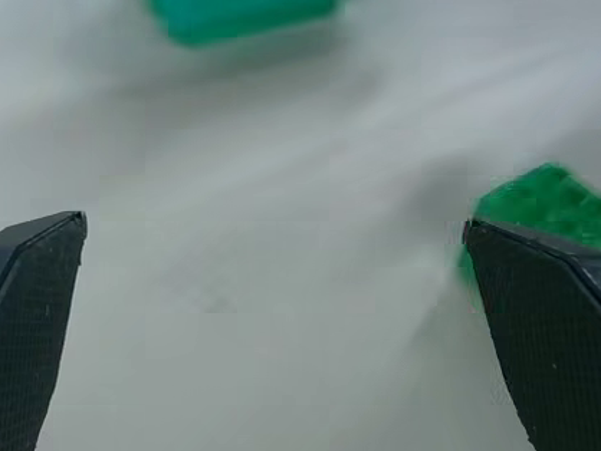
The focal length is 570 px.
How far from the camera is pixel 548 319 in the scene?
0.266 ft

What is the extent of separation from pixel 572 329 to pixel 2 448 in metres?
0.071

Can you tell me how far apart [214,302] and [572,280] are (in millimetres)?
138

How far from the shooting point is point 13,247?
2.82 inches

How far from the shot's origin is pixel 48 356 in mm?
76

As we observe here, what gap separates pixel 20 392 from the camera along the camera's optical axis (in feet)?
0.224

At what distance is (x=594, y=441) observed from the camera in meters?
0.072

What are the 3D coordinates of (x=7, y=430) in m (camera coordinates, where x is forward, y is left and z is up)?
(0.065, 0.035, -0.025)

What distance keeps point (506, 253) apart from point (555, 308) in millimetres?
14

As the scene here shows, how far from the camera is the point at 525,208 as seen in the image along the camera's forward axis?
0.217 metres

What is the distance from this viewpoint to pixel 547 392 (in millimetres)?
81

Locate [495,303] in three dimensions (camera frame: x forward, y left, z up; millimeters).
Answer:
(96, -31, -13)

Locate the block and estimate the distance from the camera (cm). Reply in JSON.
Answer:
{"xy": [548, 213], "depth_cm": 21.4}

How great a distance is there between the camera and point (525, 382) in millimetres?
86
